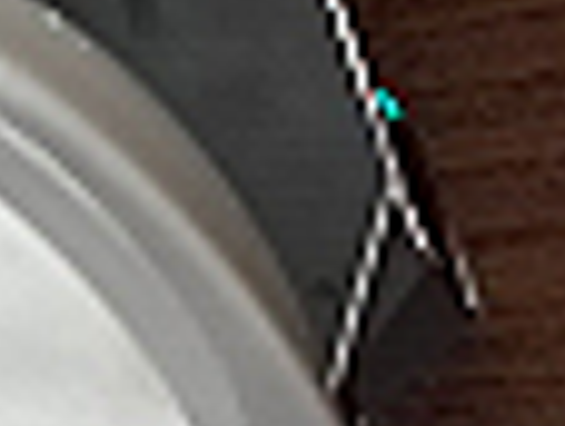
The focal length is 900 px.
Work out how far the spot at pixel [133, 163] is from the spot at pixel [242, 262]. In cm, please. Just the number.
1.9
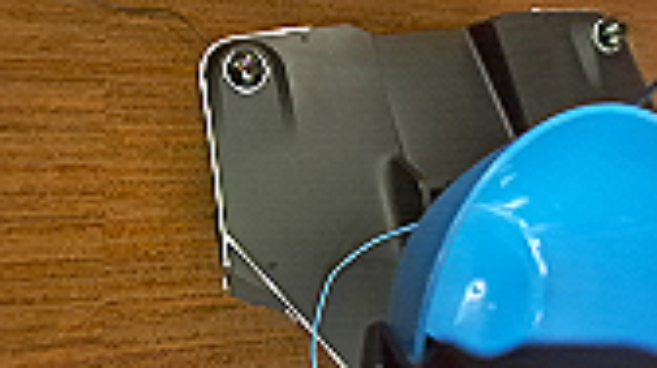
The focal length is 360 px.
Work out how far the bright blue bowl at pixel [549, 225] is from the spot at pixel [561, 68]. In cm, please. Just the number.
46.9
